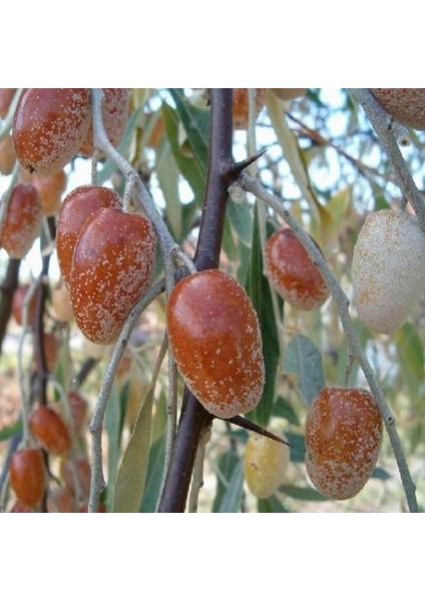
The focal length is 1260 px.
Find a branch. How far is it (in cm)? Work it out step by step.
Pixel: (203, 262)
Edge pixels: (173, 512), (228, 88)
Span in pixels = sqrt((228 - 173)^2 + (512 - 88)^2) = 428 px
Real span: about 6.4 cm
Distance = focal length * real span / span in pixels = 1260 * 6.4 / 428 = 18.8 cm
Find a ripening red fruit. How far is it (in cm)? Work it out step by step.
Pixel: (217, 342)
Edge pixels: (197, 272), (237, 414)
Span in pixels = sqrt((237 - 197)^2 + (414 - 272)^2) = 148 px
Real span: about 1.9 cm
Distance = focal length * real span / span in pixels = 1260 * 1.9 / 148 = 16.2 cm
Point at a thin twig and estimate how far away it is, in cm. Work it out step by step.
Pixel: (348, 330)
Edge pixels: (249, 176), (417, 510)
Span in pixels = sqrt((417 - 249)^2 + (510 - 176)^2) = 374 px
Real span: about 5.3 cm
Distance = focal length * real span / span in pixels = 1260 * 5.3 / 374 = 17.9 cm
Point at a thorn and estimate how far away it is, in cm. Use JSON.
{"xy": [256, 429], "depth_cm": 18.1}
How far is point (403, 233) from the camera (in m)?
0.175
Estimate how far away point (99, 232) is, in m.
0.170
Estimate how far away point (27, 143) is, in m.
0.197
